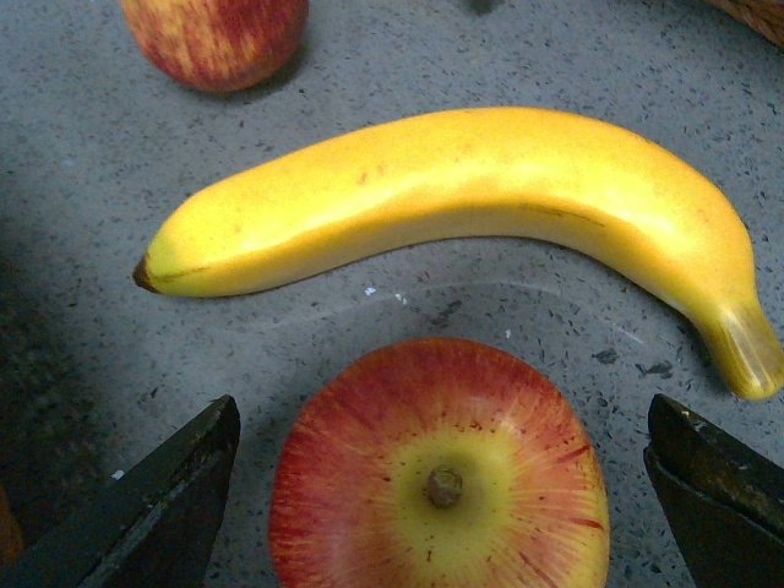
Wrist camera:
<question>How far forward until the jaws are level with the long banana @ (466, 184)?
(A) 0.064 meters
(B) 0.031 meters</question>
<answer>A</answer>
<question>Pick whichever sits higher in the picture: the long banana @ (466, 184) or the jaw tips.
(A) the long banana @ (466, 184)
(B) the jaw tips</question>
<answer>A</answer>
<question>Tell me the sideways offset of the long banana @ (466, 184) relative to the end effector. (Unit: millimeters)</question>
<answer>Right 13 millimeters</answer>
